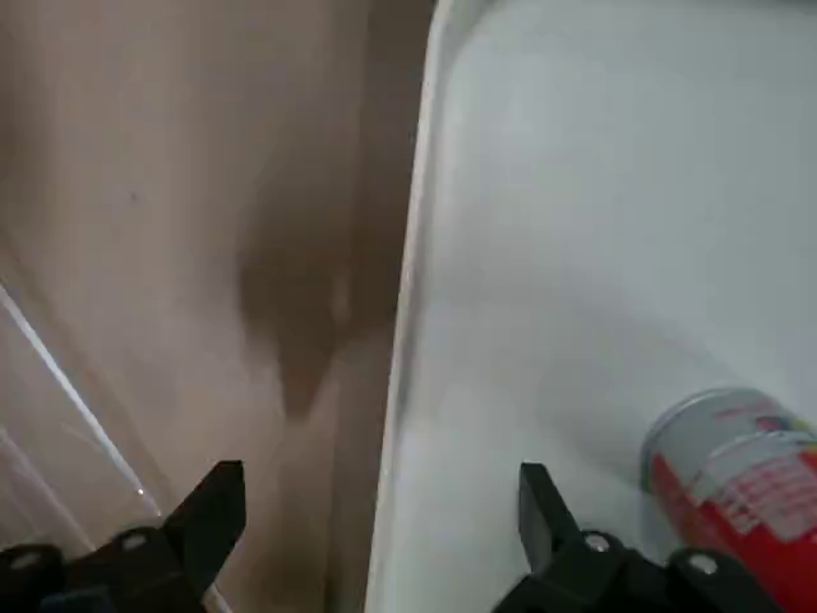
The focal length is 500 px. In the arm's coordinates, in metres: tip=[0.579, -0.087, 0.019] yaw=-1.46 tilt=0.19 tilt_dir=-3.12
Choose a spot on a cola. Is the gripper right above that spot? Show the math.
Cola: pixel (739, 473)
Where the gripper would land: (388, 441)
Offset right in the picture: about 0.100 m
Offset up in the picture: about 0.012 m (measured in the arm's xy plane; from this camera angle, the point appears below the landing spot)
Picture right, in the arm's axes = (cos(yaw), sin(yaw)) = (cos(-1.46), sin(-1.46)) = (0.111, -0.994)
Picture up, in the arm's axes = (-sin(yaw), cos(yaw)) = (0.994, 0.111)
Move = offset right * picture right + offset up * picture up = 0.100 * (0.111, -0.994) + 0.012 * (0.994, 0.111) = (0.023, -0.098) m
New position = tip + move = (0.579, -0.087) + (0.023, -0.098) = (0.602, -0.185) m
Length of the move = sqrt(0.023^2 + (-0.098)^2) = 0.101 m
Lined up (within 0.02 m)? 0.101 >= 0.02, so no
